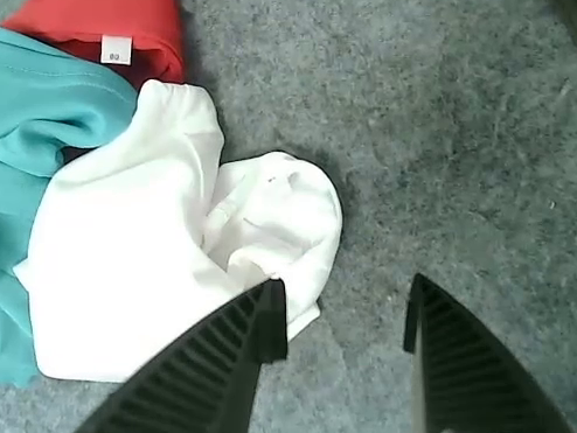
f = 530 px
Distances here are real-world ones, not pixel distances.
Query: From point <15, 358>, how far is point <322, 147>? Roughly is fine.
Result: 19 centimeters
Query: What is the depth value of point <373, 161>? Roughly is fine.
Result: 24 centimeters
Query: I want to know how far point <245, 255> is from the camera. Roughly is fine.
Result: 24 centimeters
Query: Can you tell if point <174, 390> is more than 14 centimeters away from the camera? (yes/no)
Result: no
